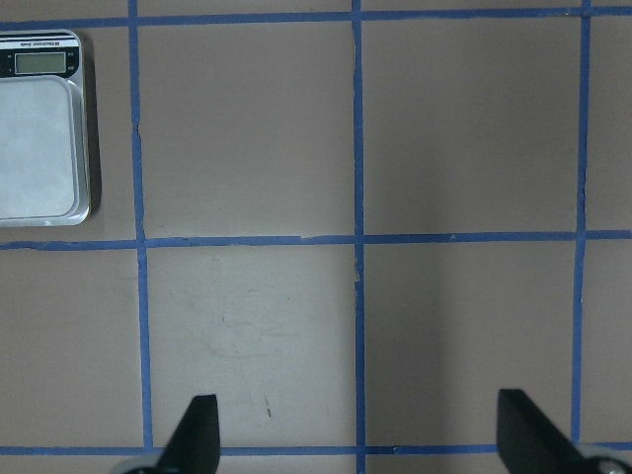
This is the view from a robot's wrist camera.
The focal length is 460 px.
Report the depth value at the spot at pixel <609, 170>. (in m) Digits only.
0.493
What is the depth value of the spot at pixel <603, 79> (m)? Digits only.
0.487
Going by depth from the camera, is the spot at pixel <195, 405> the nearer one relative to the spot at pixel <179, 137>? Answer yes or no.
Yes
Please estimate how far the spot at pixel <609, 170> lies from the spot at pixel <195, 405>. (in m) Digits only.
0.514
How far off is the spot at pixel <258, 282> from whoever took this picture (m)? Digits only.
0.506
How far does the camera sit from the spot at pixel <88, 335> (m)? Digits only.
0.513
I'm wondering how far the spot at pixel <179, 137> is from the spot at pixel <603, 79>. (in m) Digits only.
0.461
